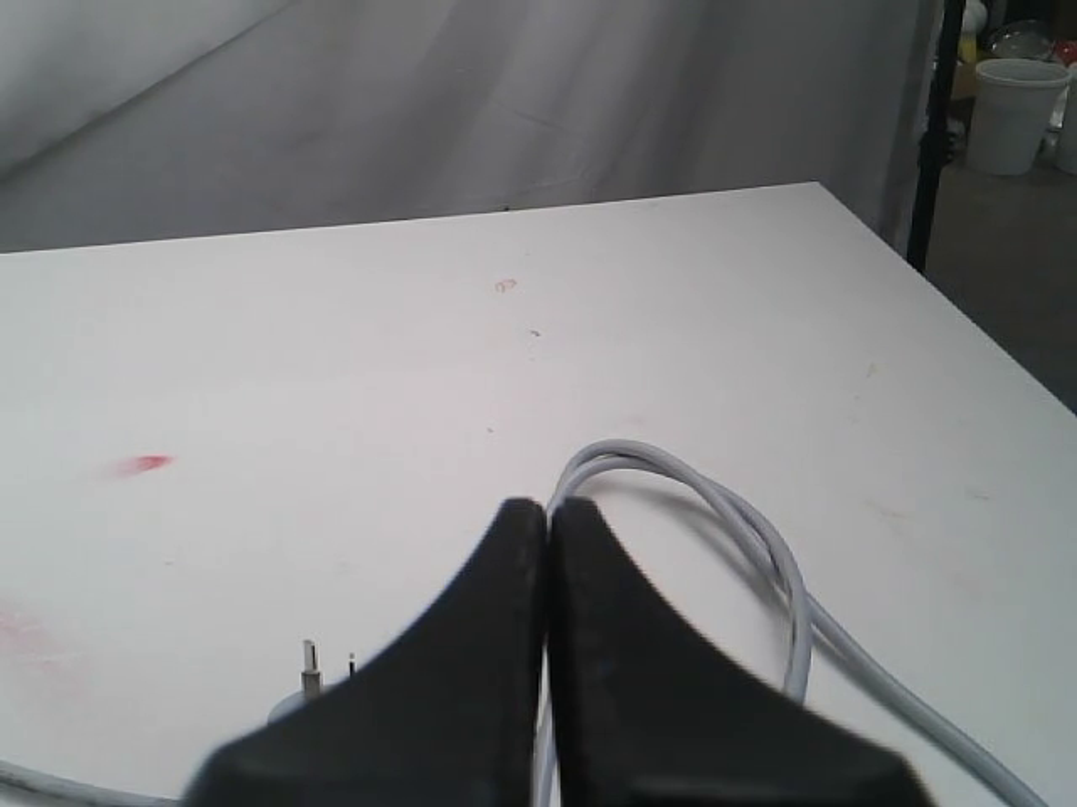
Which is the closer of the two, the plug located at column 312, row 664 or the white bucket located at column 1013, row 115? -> The plug.
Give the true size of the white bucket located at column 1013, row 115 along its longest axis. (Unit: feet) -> 1.1 ft.
